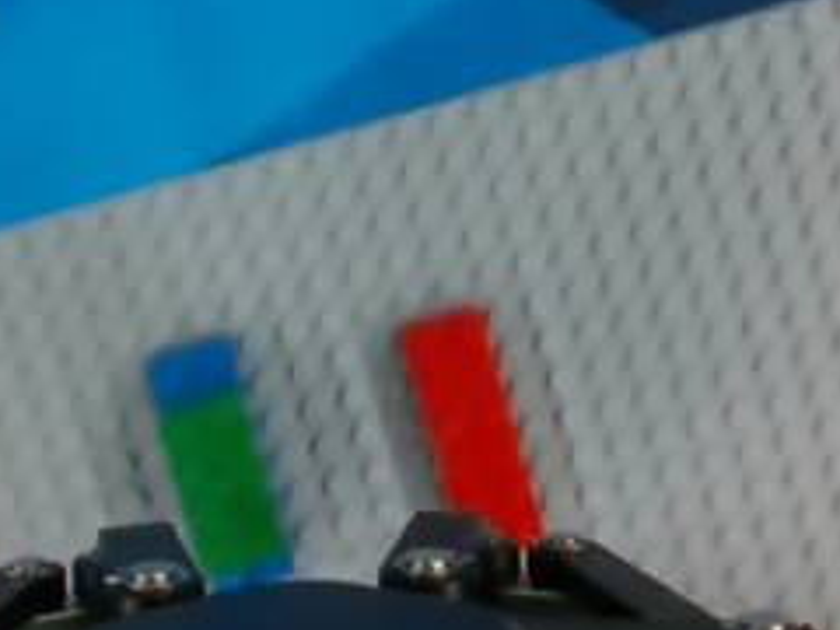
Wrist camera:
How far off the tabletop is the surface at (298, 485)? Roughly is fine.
roughly 0 mm
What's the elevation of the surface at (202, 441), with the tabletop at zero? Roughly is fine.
roughly 16 mm
